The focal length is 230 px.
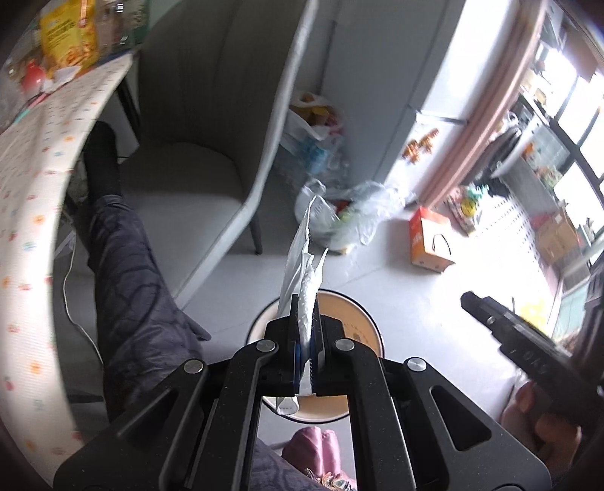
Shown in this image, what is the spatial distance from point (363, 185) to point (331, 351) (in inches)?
31.32

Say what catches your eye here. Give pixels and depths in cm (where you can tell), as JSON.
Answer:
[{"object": "crumpled white paper wrapper", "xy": [302, 257]}, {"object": "round cream trash bin", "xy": [362, 321], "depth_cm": 40.8}, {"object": "dotted cloth", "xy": [34, 170]}]

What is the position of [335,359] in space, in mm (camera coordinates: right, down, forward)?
(12, 42, 75)

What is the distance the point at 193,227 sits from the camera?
410mm

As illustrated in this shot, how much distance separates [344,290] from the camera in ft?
2.862

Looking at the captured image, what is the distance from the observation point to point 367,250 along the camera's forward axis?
0.985 metres

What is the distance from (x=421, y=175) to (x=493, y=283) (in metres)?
0.823

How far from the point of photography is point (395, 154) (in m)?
0.728

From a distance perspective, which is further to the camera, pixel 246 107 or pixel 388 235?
pixel 388 235

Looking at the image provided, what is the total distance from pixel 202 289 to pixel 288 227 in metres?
0.431

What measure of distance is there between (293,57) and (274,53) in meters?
0.047

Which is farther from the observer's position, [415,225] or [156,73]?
[415,225]

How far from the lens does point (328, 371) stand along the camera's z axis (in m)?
0.069

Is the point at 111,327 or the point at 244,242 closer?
the point at 111,327

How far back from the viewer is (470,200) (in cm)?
111.1

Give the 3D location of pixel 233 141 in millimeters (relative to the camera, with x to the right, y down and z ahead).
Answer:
(-158, -230, 482)

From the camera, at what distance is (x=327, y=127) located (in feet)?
2.679

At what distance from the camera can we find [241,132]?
0.442 meters
